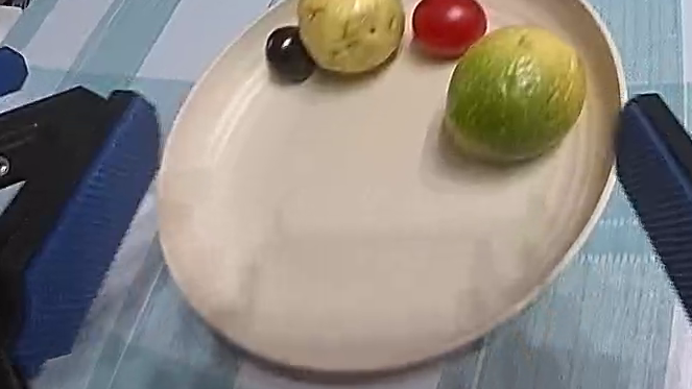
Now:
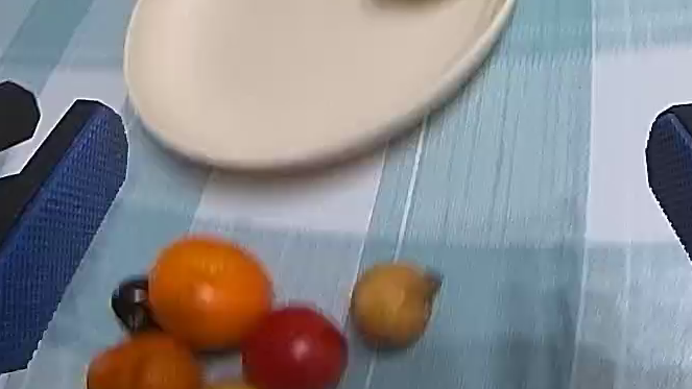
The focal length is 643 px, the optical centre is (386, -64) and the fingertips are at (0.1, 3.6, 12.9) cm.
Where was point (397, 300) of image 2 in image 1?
out of view
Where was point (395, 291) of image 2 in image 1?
out of view
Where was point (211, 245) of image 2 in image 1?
out of view
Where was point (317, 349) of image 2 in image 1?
out of view
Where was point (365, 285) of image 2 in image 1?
out of view
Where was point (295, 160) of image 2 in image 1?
[344, 370]
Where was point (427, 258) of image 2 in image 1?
out of view
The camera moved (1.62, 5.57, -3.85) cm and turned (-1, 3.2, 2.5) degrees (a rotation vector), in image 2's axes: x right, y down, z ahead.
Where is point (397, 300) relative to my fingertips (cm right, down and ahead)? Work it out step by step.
Match in image 1: out of view, so can't triangulate
Estimated depth ≈ 16.2 cm
Right of the camera ≈ 0.3 cm
Down from the camera ≈ 10.4 cm
From the fingertips = (right, down, depth) - fingertips = (0.3, 10.4, 16.2) - (0.1, 3.6, 12.9) = (0.2, 6.8, 3.3) cm
Is that point where the fingertips would close? no
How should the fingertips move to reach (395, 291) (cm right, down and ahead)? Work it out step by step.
Match in image 1: out of view, so can't triangulate
Estimated depth ≈ 16.4 cm
Right of the camera ≈ 0.2 cm
Down from the camera ≈ 10.2 cm
From the fingertips = (right, down, depth) - fingertips = (0.2, 10.2, 16.4) - (0.1, 3.6, 12.9) = (0.1, 6.6, 3.5) cm
Is that point where the fingertips would close? no
